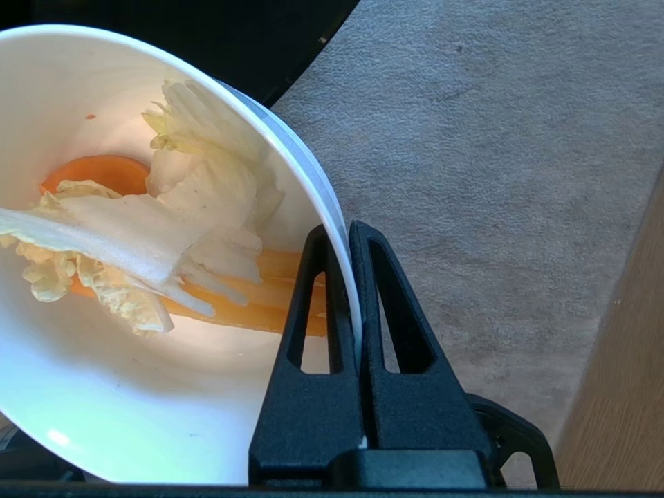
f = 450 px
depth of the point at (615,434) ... 34 in
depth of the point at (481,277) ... 30 in
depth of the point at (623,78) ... 26 in
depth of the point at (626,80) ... 26 in
